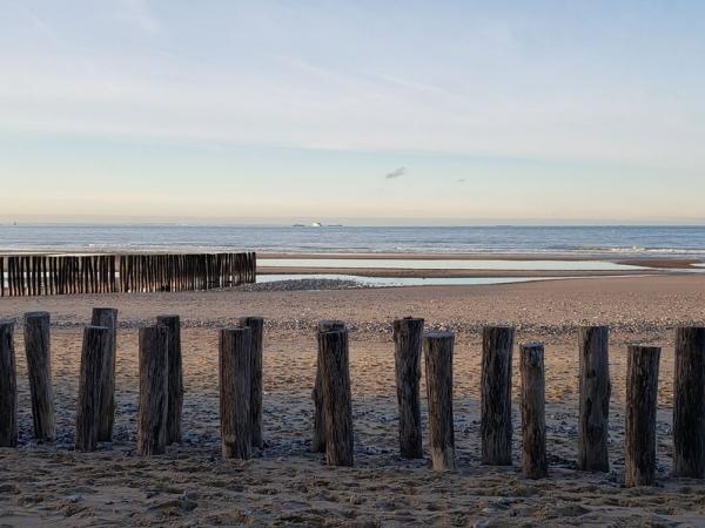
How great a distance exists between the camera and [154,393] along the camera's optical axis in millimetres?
6892

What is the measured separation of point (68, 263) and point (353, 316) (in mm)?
11911

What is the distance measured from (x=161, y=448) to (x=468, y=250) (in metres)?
57.1

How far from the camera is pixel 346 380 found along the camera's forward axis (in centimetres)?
666

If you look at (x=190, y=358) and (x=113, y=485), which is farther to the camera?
(x=190, y=358)

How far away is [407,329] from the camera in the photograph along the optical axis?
699 centimetres

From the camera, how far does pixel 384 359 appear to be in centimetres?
1212

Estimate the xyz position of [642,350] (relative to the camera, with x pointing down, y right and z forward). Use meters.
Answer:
(0.59, 1.99, 6.29)

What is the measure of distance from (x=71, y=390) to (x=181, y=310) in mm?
10231

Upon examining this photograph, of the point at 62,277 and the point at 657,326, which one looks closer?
the point at 657,326

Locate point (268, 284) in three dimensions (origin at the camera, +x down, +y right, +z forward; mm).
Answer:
(682, -2783, 30079)

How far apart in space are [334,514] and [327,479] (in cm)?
95

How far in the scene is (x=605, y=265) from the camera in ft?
143

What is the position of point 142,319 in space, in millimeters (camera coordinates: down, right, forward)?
(1093, -4104, 17725)

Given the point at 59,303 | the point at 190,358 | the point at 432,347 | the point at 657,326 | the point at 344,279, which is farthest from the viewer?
the point at 344,279

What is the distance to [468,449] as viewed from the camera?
7.27m

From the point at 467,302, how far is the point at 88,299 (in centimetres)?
968

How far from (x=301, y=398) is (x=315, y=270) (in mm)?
29643

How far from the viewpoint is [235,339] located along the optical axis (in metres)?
6.70

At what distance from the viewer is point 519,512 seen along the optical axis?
537 centimetres

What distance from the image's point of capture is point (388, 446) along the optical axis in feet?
24.4

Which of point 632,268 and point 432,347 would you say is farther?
point 632,268

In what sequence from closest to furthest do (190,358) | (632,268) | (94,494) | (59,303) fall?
(94,494) → (190,358) → (59,303) → (632,268)
